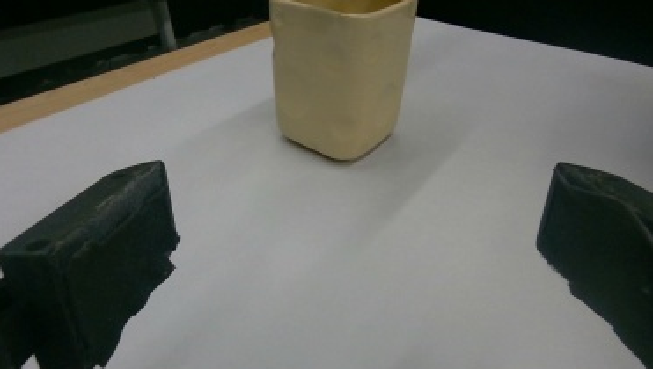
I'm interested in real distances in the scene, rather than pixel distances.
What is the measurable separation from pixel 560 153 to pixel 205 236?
28.9 centimetres

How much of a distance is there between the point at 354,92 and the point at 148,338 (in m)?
0.18

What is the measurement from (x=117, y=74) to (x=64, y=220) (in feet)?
1.50

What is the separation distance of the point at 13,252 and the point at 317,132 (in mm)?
239

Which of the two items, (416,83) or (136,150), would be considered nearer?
(136,150)

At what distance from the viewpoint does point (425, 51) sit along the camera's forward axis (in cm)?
48.7

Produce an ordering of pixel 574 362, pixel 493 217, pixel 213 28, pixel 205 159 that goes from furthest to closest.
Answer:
pixel 213 28 → pixel 205 159 → pixel 493 217 → pixel 574 362

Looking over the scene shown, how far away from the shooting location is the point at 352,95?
25.5 cm

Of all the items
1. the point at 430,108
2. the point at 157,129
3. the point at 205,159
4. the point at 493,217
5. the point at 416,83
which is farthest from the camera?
the point at 416,83

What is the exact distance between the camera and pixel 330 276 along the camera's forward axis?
0.704 ft

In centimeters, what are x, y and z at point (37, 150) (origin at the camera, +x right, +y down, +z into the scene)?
(-22.8, -2.7, 30.1)

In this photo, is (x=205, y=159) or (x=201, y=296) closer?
(x=201, y=296)

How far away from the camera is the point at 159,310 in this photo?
0.20 meters

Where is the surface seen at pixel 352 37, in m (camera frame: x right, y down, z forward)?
(0.016, -0.088, 0.231)

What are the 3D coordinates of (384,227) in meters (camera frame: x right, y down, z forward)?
(0.037, 0.028, 0.246)

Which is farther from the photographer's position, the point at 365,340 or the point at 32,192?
the point at 32,192

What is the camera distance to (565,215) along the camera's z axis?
0.242 feet

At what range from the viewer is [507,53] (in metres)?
0.49

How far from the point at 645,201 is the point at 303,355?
0.504 ft

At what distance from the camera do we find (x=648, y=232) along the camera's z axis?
6.0 centimetres

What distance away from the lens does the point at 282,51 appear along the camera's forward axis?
0.26 meters

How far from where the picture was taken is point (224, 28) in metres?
1.84

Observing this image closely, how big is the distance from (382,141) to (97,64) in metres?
1.60
